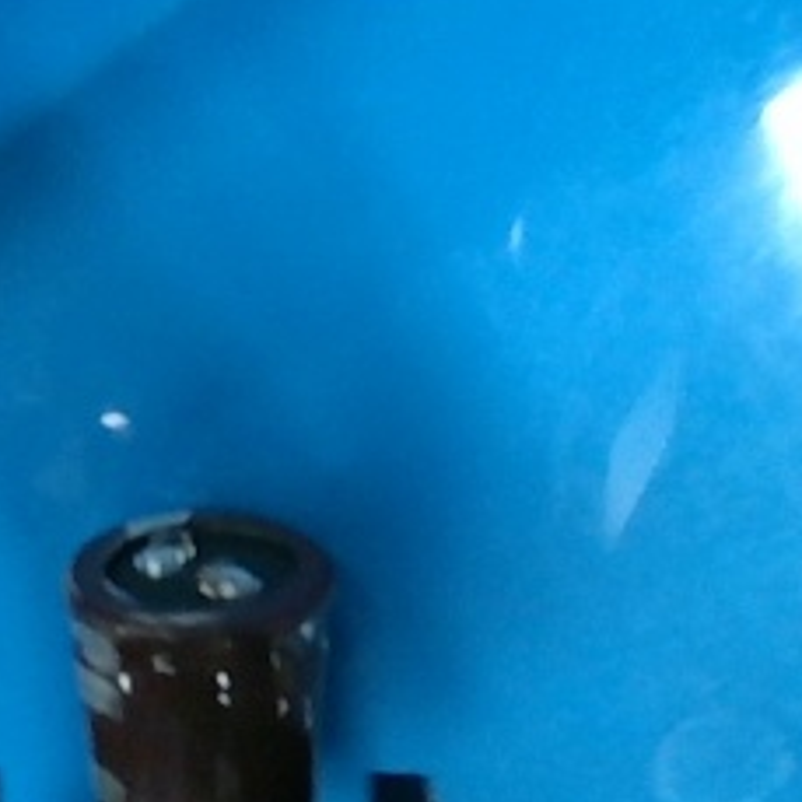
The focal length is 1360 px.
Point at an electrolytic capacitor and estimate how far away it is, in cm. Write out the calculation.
Pixel: (201, 611)
Endpoints: (99, 800), (313, 800)
Apparent span = 313 - 99 = 214 px
Actual span ≈ 2.3 cm
Distance = focal length × actual span / apparent span = 1360 × 2.3 / 214 = 14.6 cm
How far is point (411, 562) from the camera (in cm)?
16.1
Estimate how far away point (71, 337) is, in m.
0.156
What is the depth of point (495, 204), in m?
0.146
